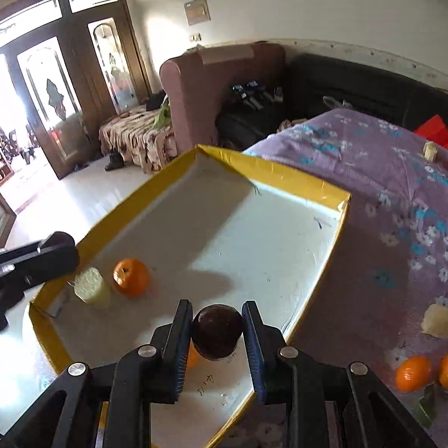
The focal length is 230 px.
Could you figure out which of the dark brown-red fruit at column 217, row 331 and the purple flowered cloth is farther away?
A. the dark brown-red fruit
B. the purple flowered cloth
B.
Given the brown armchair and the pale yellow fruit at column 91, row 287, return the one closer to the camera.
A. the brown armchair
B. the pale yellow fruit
B.
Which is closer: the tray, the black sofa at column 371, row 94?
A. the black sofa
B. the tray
B.
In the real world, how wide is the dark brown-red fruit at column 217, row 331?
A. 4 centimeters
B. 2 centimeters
B.
